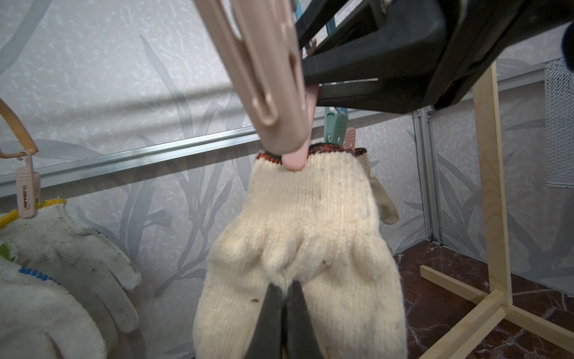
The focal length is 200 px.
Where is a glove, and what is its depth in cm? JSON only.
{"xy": [303, 234], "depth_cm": 9.5}
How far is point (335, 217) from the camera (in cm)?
9.6
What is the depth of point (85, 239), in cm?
28.0
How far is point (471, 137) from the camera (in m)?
0.497
